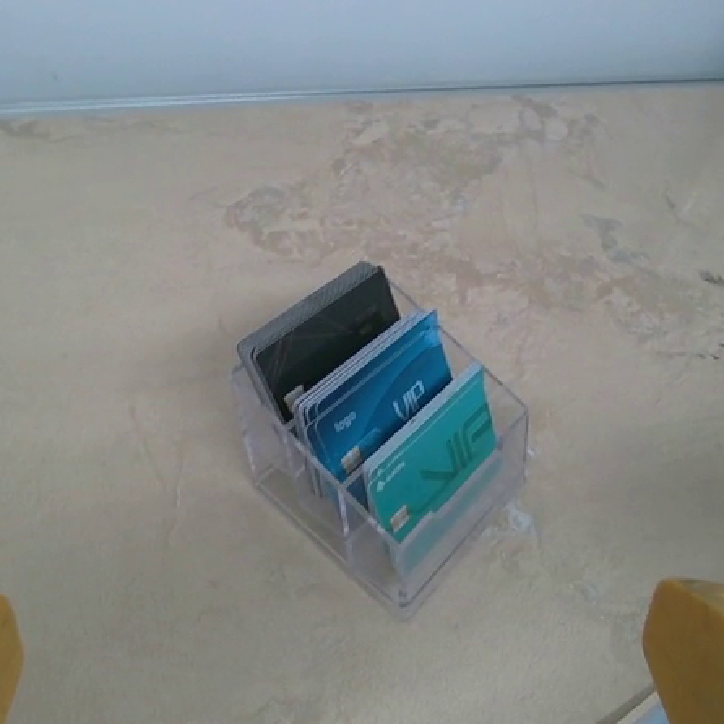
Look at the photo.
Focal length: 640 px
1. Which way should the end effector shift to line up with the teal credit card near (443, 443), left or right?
right
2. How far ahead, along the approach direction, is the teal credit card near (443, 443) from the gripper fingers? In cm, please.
17.8 cm
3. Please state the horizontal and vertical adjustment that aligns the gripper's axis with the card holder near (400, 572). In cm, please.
3.4 cm to the right, 12.9 cm down
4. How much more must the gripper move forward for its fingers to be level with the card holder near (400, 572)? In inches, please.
5.8 in
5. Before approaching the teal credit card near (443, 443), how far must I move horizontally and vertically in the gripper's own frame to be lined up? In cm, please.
5.4 cm to the right, 8.0 cm down
